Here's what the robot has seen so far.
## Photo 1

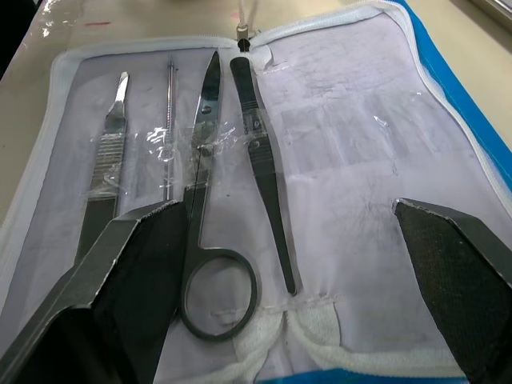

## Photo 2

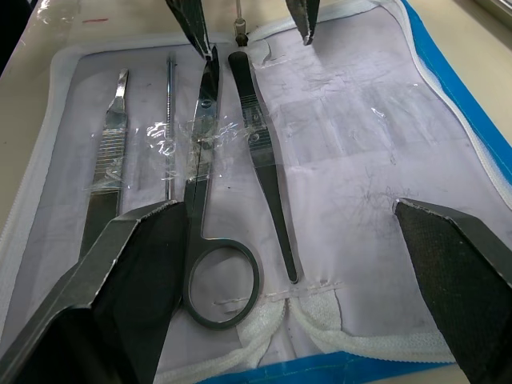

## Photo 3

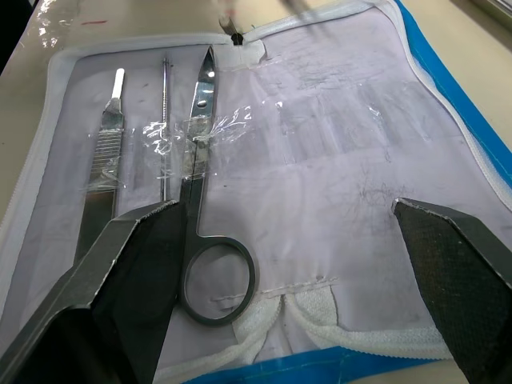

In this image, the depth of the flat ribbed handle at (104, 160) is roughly 12.4 centimetres.
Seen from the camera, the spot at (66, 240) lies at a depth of 10.6 centimetres.
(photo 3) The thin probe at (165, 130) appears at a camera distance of 13.0 centimetres.
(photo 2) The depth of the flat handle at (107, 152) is 12.7 centimetres.
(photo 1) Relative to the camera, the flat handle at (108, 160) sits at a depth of 12.4 centimetres.
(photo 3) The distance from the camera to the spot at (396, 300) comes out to 8.6 centimetres.
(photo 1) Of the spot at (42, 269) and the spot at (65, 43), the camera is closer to the spot at (42, 269).
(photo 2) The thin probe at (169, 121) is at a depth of 13.4 centimetres.
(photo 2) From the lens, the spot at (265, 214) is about 10.5 centimetres away.
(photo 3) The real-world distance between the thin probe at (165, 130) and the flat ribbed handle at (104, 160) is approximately 2.7 centimetres.
